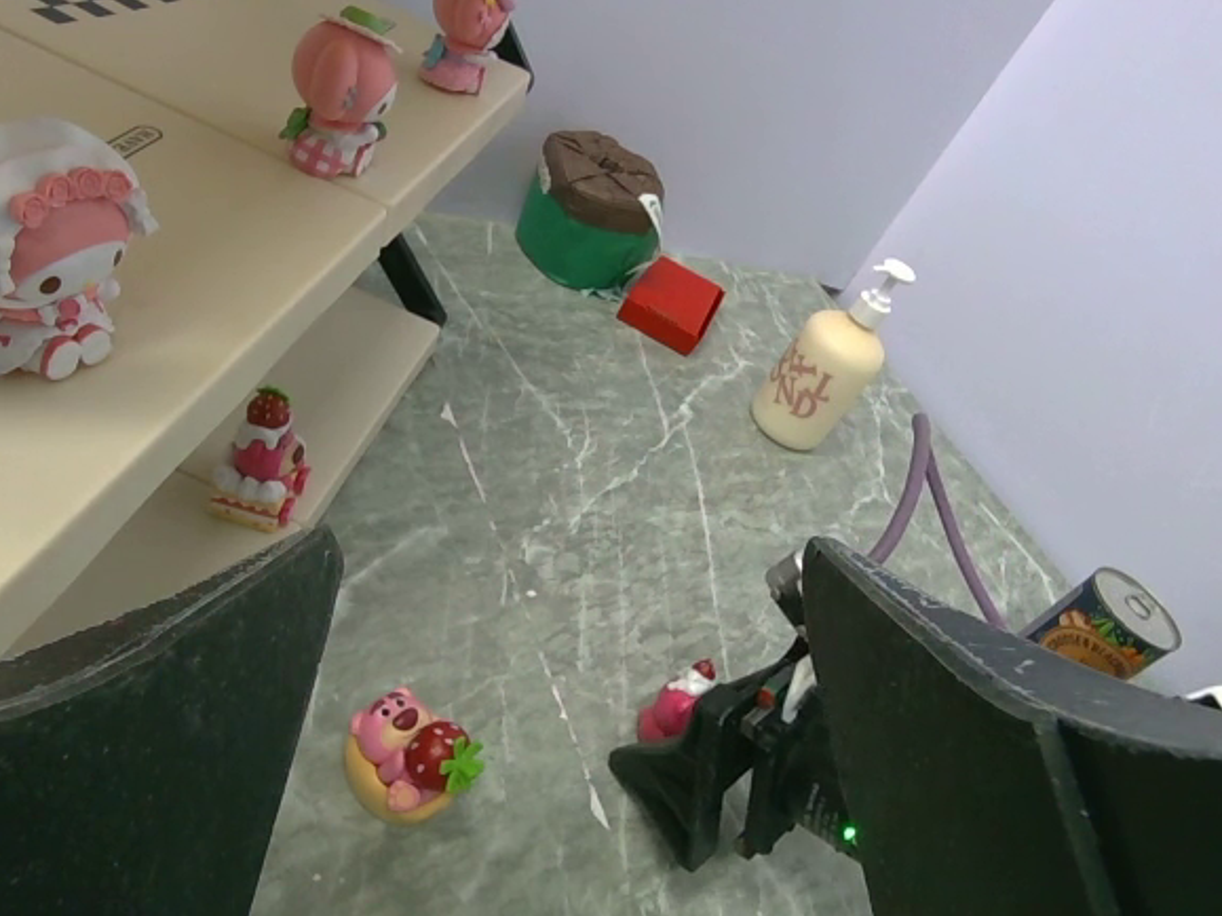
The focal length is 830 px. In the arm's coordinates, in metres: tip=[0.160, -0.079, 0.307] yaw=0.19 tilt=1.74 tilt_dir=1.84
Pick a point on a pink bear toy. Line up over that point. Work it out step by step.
Pink bear toy: at (471, 5)
Where the gripper would land: below the picture
Gap right in the picture ≈ -0.064 m
Gap up in the picture ≈ 0.360 m
Picture right, in the arm's axes = (cos(yaw), sin(yaw)) = (cos(0.19), sin(0.19)) = (0.982, 0.189)
Picture up, in the arm's axes = (-sin(yaw), cos(yaw)) = (-0.189, 0.982)
Move = gap right × picture right + gap up × picture up = -0.064 × (0.982, 0.189) + 0.360 × (-0.189, 0.982) = (-0.131, 0.341) m
New position = tip + move = (0.160, -0.079) + (-0.131, 0.341) = (0.029, 0.262) m
Length of the move = √((-0.131)² + 0.341²) = 0.365 m
Lined up before the move (within 0.02 m)? 0.365 ≥ 0.02, so no
